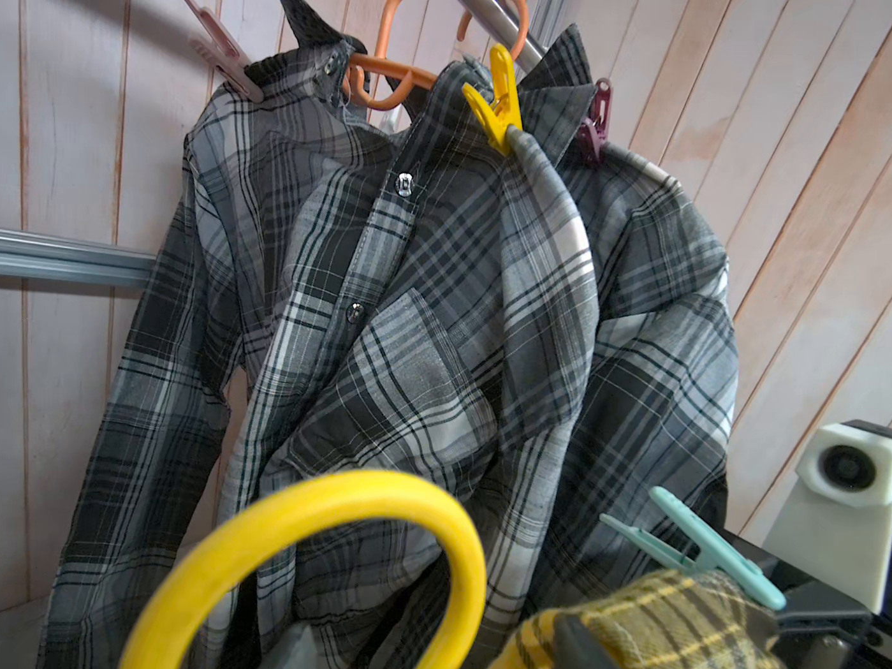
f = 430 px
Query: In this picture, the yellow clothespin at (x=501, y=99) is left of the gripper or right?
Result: Right.
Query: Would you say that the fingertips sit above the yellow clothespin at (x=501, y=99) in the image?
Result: No.
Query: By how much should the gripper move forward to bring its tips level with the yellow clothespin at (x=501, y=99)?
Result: 19.1 centimetres.
